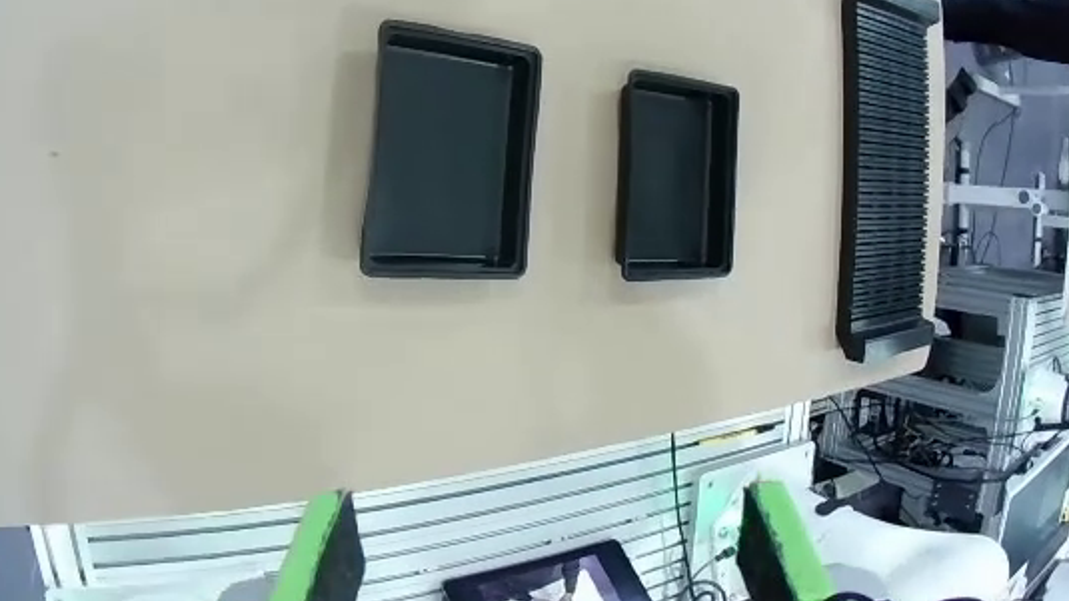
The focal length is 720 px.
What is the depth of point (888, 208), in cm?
85.9
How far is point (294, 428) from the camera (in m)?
0.531
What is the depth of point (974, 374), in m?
2.037
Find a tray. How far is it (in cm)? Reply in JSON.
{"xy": [450, 190], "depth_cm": 57.2}
